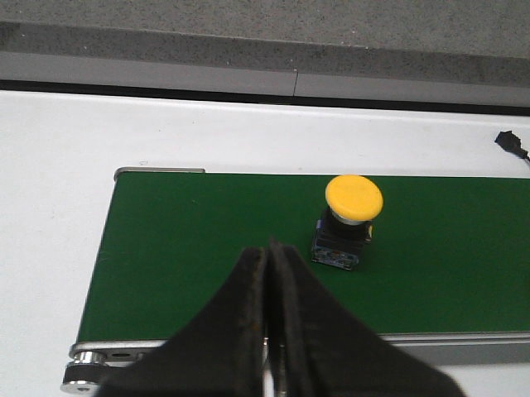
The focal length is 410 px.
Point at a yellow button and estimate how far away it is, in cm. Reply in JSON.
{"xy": [354, 198], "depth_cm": 26.6}
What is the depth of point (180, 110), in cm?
52.7
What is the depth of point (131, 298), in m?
0.289
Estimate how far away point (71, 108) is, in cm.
51.0
